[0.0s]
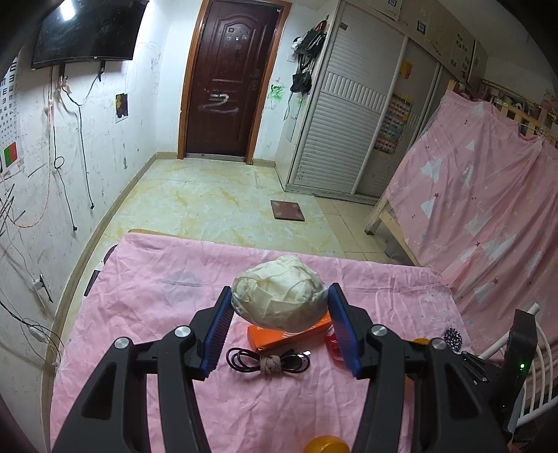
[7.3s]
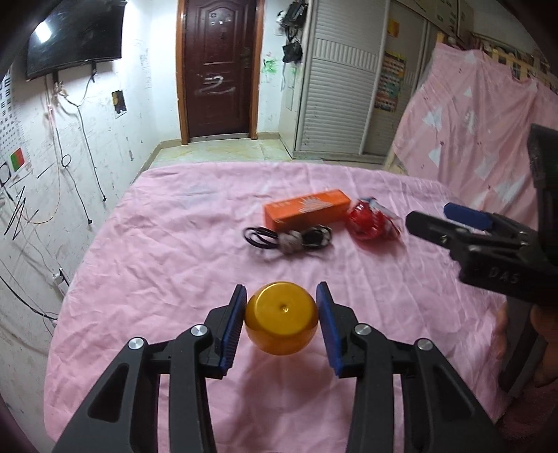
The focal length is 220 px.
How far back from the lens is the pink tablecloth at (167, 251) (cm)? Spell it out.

Eighteen centimetres.

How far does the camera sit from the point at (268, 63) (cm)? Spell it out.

One hundred seventy-three centimetres.

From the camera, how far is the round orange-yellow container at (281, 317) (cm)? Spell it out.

Ten centimetres.

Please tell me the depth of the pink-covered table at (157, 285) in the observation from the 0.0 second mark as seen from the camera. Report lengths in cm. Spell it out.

Twenty-one centimetres.

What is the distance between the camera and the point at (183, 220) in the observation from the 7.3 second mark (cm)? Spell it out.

Twenty-one centimetres.

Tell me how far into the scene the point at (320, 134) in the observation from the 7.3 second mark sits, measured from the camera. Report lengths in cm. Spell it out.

One hundred eighty-nine centimetres.

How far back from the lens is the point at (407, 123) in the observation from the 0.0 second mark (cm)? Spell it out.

One hundred seventy-eight centimetres.

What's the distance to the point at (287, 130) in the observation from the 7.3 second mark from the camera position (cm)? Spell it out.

Two hundred five centimetres.

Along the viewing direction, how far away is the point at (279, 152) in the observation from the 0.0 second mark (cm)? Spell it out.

Two hundred thirty centimetres.

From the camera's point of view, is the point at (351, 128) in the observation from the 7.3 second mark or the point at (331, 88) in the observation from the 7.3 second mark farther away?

The point at (351, 128) in the observation from the 7.3 second mark.

